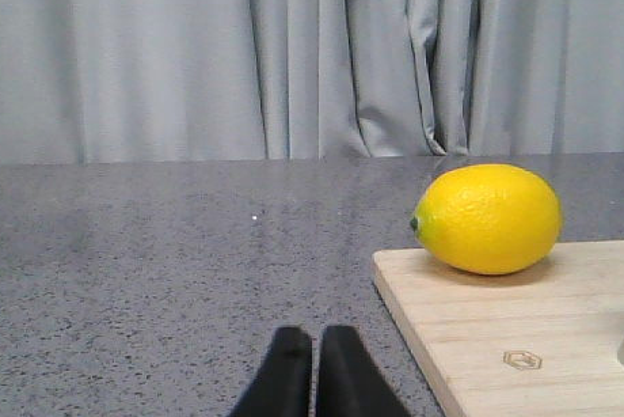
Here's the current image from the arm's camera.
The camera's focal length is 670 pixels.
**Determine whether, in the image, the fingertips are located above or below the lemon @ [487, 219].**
Below

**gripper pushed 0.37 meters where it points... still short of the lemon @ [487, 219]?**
No

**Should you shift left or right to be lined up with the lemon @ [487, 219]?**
Right

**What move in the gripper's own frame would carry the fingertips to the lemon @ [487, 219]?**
0.097 meters right, 0.075 meters down, 0.236 meters forward

